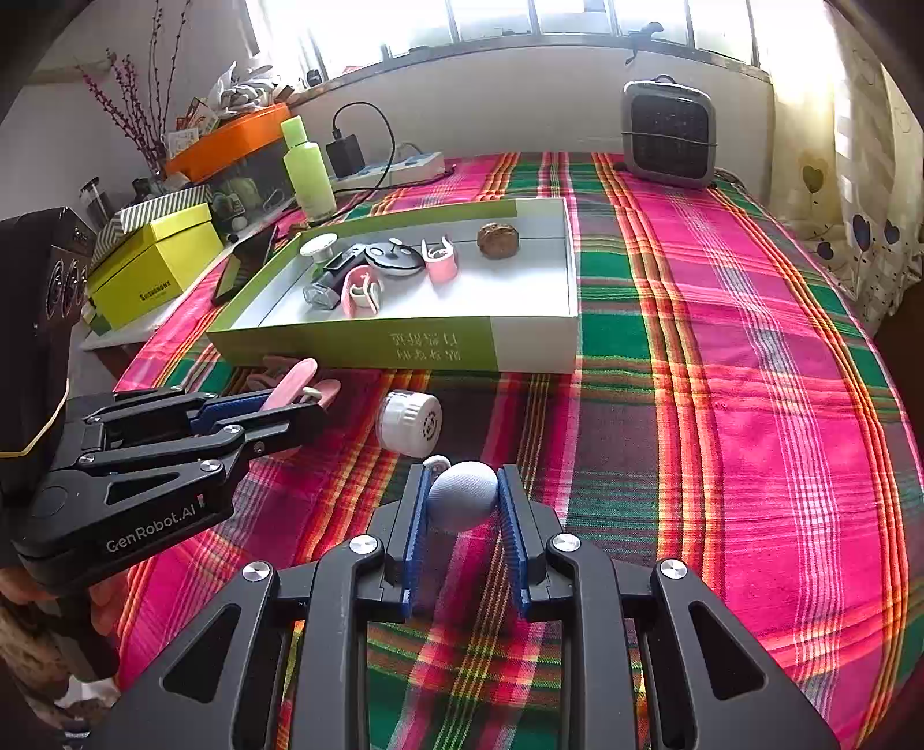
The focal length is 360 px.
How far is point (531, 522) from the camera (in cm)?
8.7
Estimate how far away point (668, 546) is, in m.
0.10
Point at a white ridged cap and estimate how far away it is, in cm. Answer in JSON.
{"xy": [408, 424], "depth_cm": 13.8}
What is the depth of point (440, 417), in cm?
15.6
